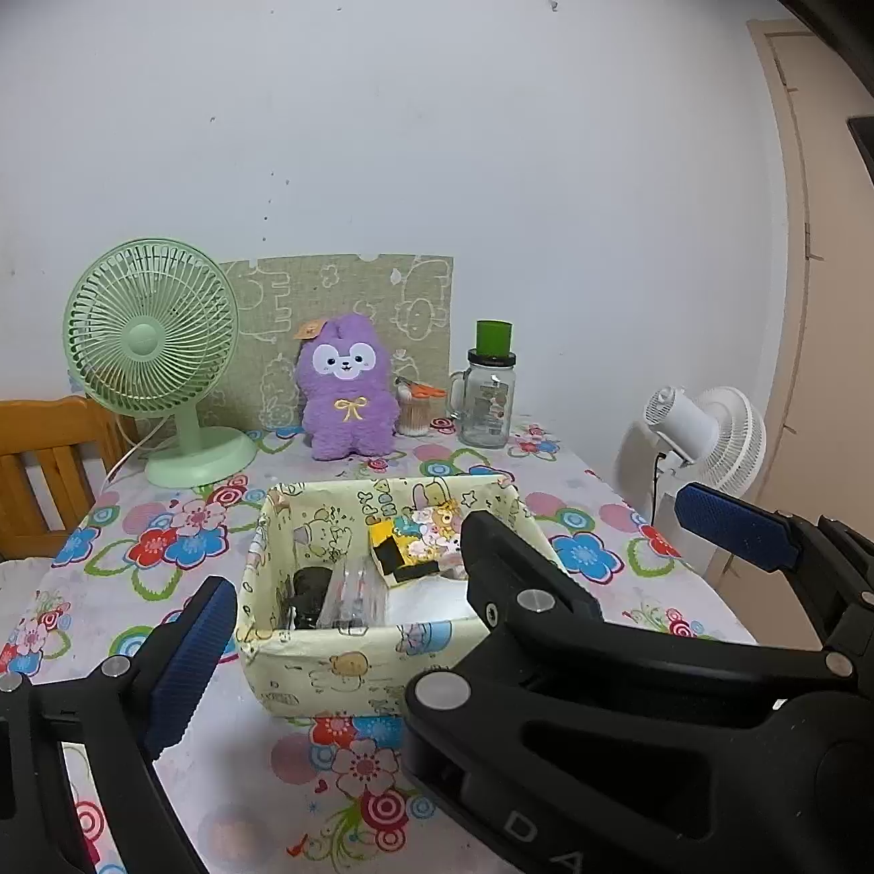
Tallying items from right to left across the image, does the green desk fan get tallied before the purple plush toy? no
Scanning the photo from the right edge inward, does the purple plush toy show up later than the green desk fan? no
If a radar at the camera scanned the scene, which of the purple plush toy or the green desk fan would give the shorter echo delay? the green desk fan
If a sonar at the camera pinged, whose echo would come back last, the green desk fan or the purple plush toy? the purple plush toy
